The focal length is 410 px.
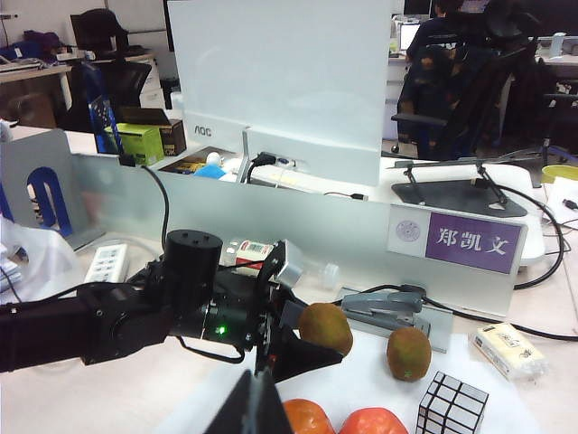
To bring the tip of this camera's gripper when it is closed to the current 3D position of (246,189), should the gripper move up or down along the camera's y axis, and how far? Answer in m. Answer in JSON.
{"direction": "up", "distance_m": 0.084}

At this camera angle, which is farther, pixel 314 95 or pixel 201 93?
pixel 201 93

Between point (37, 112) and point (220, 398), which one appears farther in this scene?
point (37, 112)

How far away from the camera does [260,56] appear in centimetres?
79.8

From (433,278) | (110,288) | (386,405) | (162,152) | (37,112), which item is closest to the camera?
(110,288)

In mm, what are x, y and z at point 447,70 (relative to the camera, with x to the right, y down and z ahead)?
(1028, -976, 2771)

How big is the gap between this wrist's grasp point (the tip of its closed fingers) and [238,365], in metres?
0.510

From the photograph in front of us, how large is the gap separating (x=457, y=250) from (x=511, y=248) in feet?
0.235

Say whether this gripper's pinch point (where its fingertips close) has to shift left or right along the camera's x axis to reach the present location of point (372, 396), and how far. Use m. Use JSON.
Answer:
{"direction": "right", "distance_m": 0.108}

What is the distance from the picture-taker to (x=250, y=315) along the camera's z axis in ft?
1.486

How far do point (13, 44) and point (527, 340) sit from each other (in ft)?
13.696

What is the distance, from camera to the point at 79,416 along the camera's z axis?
505 mm

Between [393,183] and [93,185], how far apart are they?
67.4 centimetres

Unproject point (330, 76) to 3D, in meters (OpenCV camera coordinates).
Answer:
(0.064, -0.247, 0.731)

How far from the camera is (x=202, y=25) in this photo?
85.7cm

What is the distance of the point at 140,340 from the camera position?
404mm

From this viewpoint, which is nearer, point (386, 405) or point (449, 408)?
point (449, 408)

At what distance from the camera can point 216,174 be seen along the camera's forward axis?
1.072 meters

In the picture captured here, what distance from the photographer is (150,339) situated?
413 mm

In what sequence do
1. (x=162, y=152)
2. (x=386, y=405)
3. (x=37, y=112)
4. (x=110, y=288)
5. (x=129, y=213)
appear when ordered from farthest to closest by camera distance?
1. (x=37, y=112)
2. (x=162, y=152)
3. (x=129, y=213)
4. (x=386, y=405)
5. (x=110, y=288)

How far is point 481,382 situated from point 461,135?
1.208m

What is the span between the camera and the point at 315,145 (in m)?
0.796

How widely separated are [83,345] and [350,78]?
569 mm

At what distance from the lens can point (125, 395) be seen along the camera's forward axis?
53.3 centimetres

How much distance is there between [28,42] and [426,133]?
3.386m

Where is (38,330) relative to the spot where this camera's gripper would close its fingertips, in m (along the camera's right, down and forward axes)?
(-0.206, 0.059, 0.251)

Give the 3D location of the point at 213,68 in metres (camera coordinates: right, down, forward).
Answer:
(-0.174, -0.317, 0.888)
